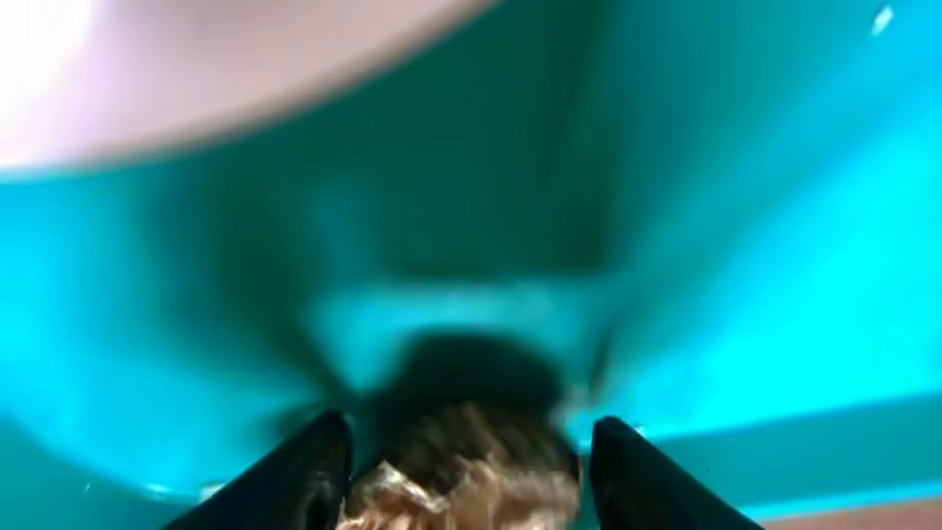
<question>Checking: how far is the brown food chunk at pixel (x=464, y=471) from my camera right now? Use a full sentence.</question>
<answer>Relative to the camera, the brown food chunk at pixel (x=464, y=471) sits at a depth of 8.8 cm.</answer>
